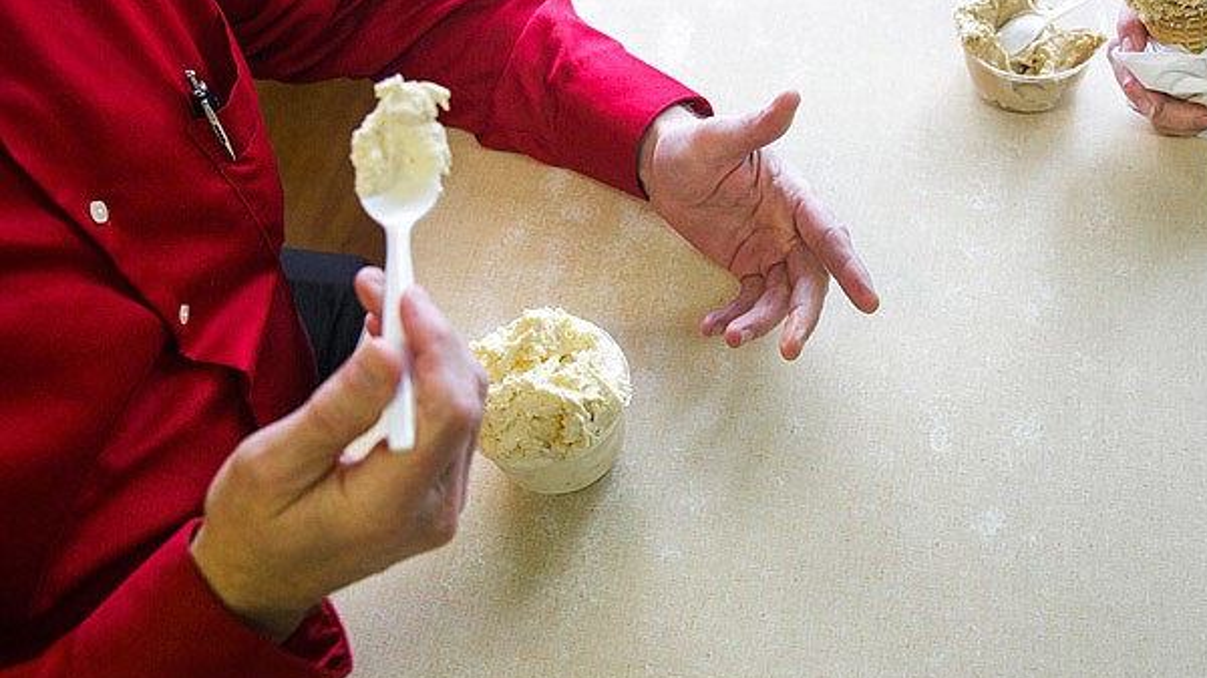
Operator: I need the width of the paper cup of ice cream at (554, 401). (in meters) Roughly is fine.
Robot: 0.10 m.
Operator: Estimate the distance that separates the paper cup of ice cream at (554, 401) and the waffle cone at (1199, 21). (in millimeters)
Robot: 449 mm.
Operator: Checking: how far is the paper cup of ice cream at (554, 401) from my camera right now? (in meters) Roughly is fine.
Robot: 0.73 m.
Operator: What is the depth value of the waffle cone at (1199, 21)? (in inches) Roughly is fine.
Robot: 35 in.
